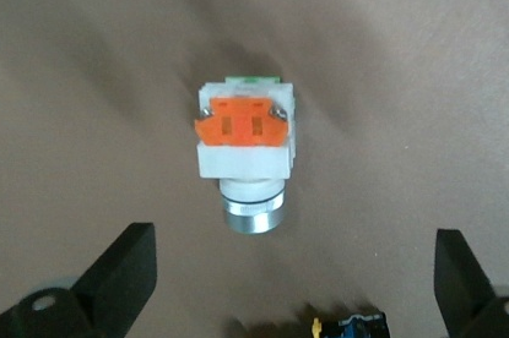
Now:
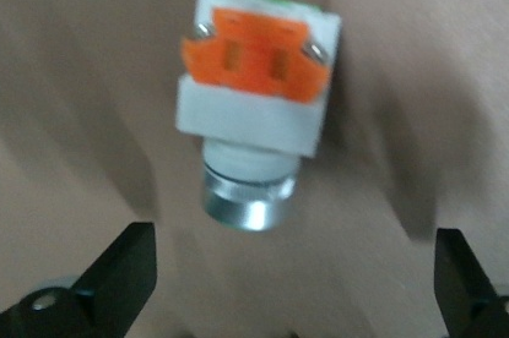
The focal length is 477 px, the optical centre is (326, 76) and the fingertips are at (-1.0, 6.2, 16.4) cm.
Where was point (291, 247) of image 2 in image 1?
[292, 240]
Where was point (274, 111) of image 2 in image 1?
[259, 155]
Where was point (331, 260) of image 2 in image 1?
[323, 244]
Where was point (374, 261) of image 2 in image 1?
[353, 239]
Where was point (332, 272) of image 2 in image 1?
[326, 254]
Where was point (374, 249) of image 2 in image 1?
[351, 230]
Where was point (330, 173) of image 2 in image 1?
[309, 183]
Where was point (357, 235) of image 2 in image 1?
[337, 222]
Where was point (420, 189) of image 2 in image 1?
[373, 181]
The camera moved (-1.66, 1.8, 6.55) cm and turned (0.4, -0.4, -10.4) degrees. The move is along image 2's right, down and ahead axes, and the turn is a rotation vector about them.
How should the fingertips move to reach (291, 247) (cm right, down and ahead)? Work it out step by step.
Same point in image 1: (292, 240)
Lens distortion: small
With the camera's turn undone = (292, 240) rotated by (-0.4, 0.4, 10.4) degrees = (266, 235)
Shift in x = 266 − 291 = -25 px
Pixels from centre = 266 − 326 = -60 px
Depth = (focal length × move right − pixels from centre × move ahead) / shift = (477 × (-1.66) − (-60) × 6.55) / (-25) = (-791.82 − (-393)) / (-25) = -398.82 / (-25) = 16.0 cm
Right of the camera = (x − centre x) × depth / focal length = (291 − 326) × 16.0 / 477 = -1.2 cm
Down from the camera = (y − centre y) × depth / focal length = (247 − 76) × 16.0 / 477 = 5.7 cm
From the fingertips = (right, down, depth) − fingertips = (-1.2, 5.7, 16.0) − (-1.0, 6.2, 16.4) = (-0.2, -0.5, -0.4) cm
Between the fingers? yes
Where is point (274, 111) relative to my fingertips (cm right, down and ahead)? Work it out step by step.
Same point in image 1: (259, 155)
Lens distortion: small
With the camera's turn undone = (259, 155) rotated by (-0.4, 0.4, 10.4) degrees = (249, 145)
Shift in y = 145 − 111 = 34 px
Pixels from centre = 145 − 76 = 69 px
Depth = (focal length × move down − pixels from centre × move ahead) / shift = (477 × 1.8 − 69 × 6.55) / 34 = (858.6 − 451.95) / 34 = 406.65 / 34 = 12.0 cm
Right of the camera = (x − centre x) × depth / focal length = (274 − 326) × 12.0 / 477 = -1.3 cm
Down from the camera = (y − centre y) × depth / focal length = (111 − 76) × 12.0 / 477 = 0.9 cm
From the fingertips = (right, down, depth) − fingertips = (-1.3, 0.9, 12.0) − (-1.0, 6.2, 16.4) = (-0.3, -5.3, -4.4) cm
Between the fingers? no
